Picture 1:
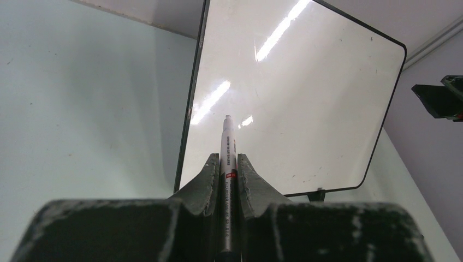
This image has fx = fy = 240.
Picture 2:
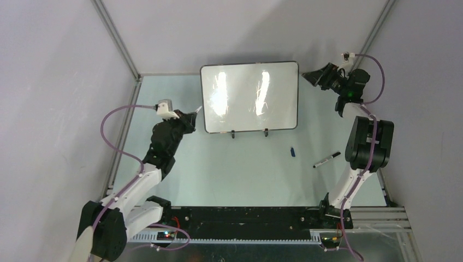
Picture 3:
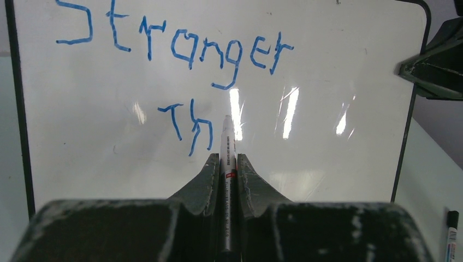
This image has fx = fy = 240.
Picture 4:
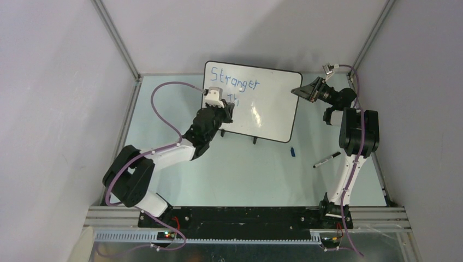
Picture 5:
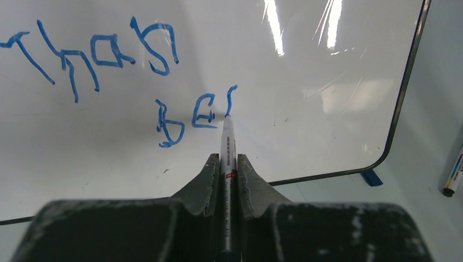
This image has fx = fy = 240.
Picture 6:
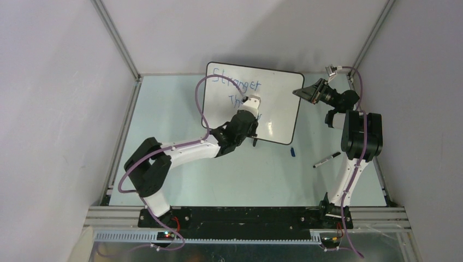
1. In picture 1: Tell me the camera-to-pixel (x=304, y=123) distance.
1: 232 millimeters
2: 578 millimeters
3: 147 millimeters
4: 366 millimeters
4
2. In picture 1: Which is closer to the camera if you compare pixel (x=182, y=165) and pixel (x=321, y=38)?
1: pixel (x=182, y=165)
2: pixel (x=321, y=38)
1
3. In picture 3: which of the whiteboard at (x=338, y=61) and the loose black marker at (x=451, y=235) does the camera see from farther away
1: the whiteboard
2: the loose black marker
2
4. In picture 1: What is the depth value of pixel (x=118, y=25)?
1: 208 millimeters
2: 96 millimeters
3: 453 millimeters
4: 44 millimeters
3
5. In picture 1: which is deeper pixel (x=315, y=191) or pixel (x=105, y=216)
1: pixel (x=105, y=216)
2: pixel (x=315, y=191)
2
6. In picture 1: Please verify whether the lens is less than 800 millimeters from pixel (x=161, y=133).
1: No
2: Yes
2
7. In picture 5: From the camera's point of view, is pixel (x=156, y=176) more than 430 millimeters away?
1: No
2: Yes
1
